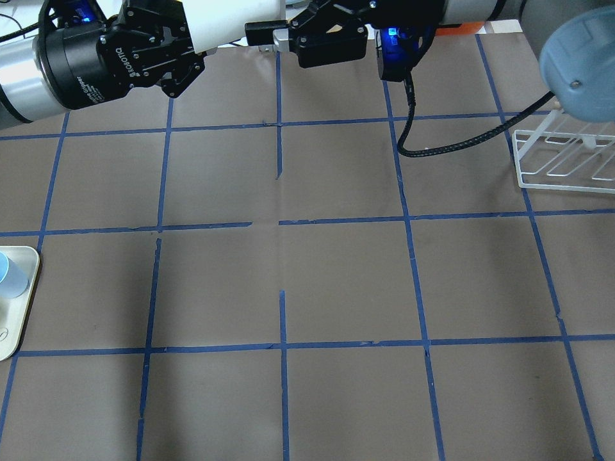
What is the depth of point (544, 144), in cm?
91.4
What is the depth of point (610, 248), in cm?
83.1
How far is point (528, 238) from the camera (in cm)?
84.2
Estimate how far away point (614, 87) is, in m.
0.303
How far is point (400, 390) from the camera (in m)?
0.745
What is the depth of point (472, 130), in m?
0.946
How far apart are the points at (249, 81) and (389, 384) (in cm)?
71.2
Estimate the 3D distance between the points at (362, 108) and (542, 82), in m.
0.401
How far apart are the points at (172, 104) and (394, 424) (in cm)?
79.5
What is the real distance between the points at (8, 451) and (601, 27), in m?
0.932
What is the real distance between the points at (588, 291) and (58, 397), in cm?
94.9
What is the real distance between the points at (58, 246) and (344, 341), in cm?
58.5
